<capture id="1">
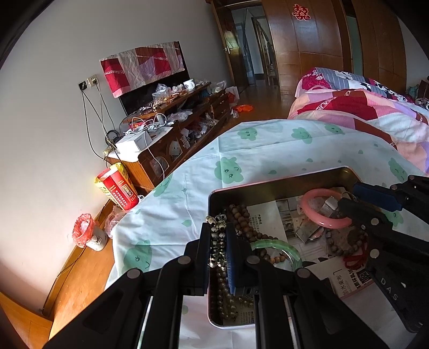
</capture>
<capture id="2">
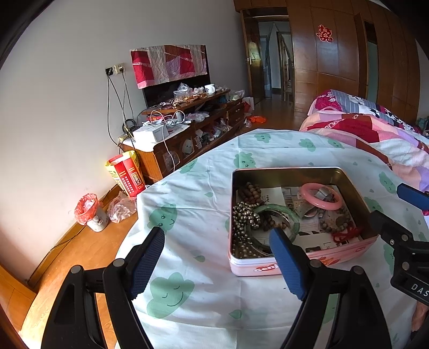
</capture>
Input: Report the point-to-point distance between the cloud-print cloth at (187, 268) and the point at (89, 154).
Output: roughly 1311 mm
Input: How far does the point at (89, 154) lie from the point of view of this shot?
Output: roughly 1000 mm
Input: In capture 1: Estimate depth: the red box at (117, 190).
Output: roughly 1052 mm
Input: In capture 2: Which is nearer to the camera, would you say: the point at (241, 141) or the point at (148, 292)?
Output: the point at (148, 292)
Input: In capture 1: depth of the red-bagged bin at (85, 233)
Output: roughly 811 mm
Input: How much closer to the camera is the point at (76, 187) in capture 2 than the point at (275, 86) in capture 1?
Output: 2233 mm
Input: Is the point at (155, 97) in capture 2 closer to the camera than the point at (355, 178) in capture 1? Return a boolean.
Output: false
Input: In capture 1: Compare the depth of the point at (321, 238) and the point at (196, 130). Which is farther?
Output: the point at (196, 130)
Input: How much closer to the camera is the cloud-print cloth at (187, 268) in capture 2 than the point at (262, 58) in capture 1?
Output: 3282 mm
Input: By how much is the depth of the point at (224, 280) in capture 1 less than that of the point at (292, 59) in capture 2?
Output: 2309 mm
